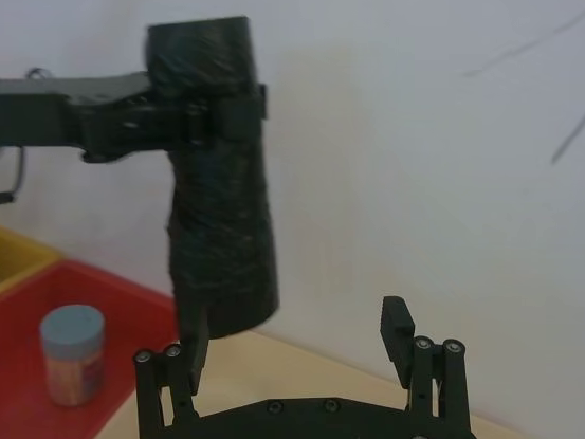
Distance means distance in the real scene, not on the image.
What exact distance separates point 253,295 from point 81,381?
23.0cm

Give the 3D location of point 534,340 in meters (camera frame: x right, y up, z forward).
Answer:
(0.193, -0.096, 0.339)

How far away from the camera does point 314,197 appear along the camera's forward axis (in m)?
0.349

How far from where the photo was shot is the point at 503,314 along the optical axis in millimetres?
339

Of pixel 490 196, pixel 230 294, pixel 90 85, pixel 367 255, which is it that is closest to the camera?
pixel 90 85

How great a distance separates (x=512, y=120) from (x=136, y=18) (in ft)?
0.975

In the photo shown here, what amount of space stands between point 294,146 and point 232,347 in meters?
0.202

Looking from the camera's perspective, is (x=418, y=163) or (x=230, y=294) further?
(x=418, y=163)

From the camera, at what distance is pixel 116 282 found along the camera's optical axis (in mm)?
430

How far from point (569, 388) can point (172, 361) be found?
34.3 cm

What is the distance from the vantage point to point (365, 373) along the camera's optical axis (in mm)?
382

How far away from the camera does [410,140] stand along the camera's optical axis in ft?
1.027

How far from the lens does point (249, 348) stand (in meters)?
0.400

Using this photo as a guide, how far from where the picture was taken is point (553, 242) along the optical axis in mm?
309

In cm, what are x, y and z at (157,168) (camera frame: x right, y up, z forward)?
(-12.6, 4.7, 38.1)

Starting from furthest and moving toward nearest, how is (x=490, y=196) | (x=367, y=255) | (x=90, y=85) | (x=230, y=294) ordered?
(x=367, y=255) → (x=490, y=196) → (x=230, y=294) → (x=90, y=85)

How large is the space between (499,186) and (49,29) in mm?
398

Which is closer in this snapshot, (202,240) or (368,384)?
(202,240)

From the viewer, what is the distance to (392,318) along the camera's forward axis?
0.163 m

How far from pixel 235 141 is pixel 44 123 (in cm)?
8.6

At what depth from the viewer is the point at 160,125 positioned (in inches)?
6.79

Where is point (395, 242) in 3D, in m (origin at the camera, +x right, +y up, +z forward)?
(0.083, -0.019, 0.344)

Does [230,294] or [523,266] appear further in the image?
[523,266]
